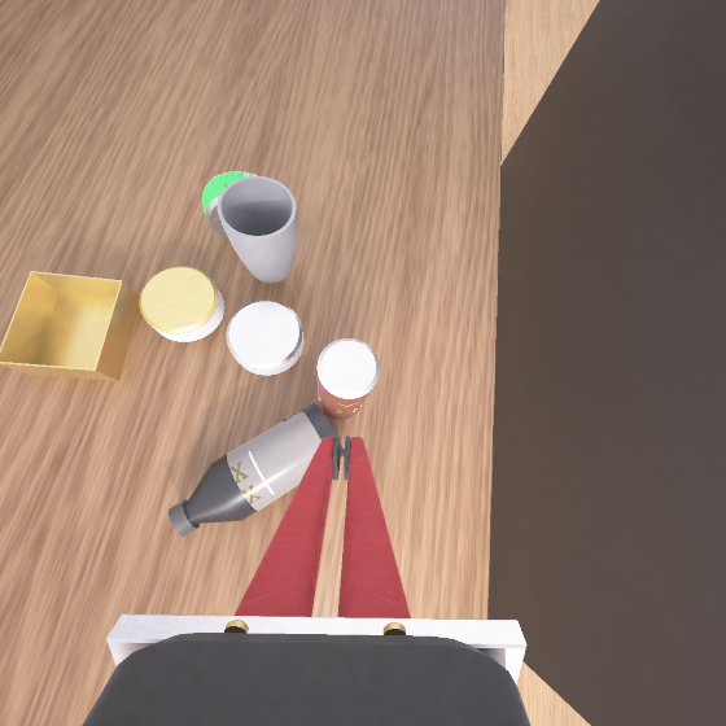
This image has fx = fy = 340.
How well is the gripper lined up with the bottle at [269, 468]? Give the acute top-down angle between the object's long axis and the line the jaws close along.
roughly 33 deg
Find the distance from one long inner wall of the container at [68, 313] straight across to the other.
roughly 8.9 cm
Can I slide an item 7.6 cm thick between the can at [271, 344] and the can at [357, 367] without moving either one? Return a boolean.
false
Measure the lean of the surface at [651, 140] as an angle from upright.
roughly 0 deg
